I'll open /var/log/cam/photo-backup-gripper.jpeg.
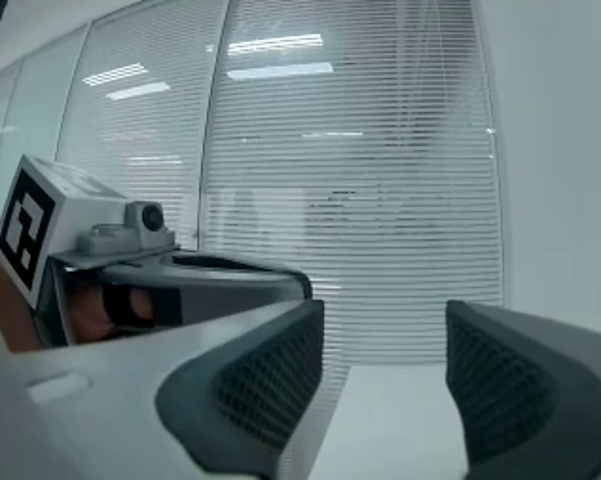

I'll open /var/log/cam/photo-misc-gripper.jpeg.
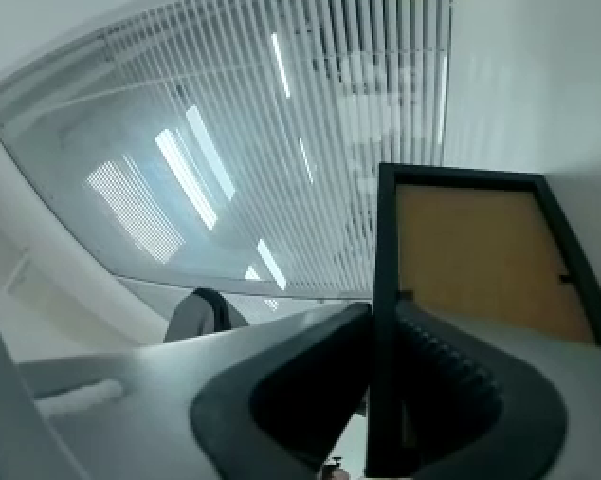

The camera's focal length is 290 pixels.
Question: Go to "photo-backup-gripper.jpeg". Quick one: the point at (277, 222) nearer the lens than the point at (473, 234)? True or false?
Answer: false

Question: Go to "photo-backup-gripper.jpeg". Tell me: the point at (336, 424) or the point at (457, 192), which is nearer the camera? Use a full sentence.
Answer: Of the point at (336, 424) and the point at (457, 192), the camera is closer to the point at (336, 424).

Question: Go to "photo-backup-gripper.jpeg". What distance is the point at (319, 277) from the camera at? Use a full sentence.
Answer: The distance between the lens and the point at (319, 277) is 1.074 meters.

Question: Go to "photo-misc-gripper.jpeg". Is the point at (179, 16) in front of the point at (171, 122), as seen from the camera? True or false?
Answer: true

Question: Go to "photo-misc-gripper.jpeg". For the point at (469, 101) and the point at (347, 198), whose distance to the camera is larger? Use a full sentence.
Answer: Ranking the point at (469, 101) and the point at (347, 198) by depth, the farther comes out as the point at (347, 198).

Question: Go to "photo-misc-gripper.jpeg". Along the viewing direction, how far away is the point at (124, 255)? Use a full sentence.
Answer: The camera is separated from the point at (124, 255) by 1.474 meters.

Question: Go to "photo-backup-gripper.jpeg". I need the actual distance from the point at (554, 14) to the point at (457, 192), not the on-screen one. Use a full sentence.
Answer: The estimated distance from the point at (457, 192) to the point at (554, 14) is 0.906 meters.

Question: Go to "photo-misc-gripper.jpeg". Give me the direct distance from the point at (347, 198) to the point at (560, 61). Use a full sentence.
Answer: Measured point to point, the point at (347, 198) and the point at (560, 61) are 0.672 meters apart.

